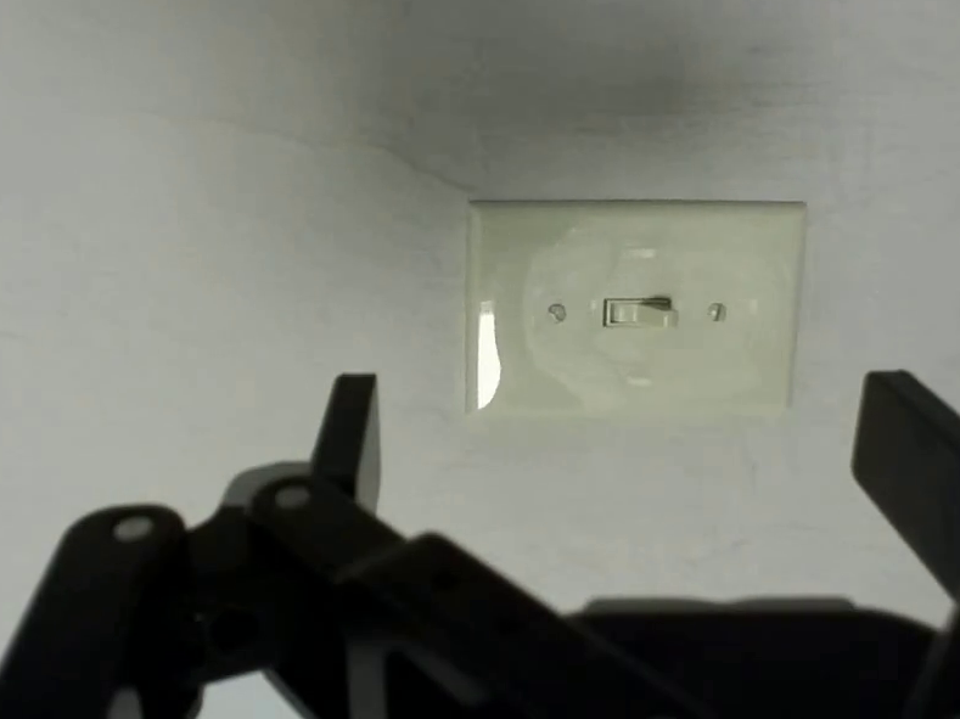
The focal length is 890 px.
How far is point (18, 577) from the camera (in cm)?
32.8
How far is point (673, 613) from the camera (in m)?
0.096
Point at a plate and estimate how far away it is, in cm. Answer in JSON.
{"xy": [694, 368], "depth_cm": 33.3}
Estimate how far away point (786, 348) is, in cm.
33.5
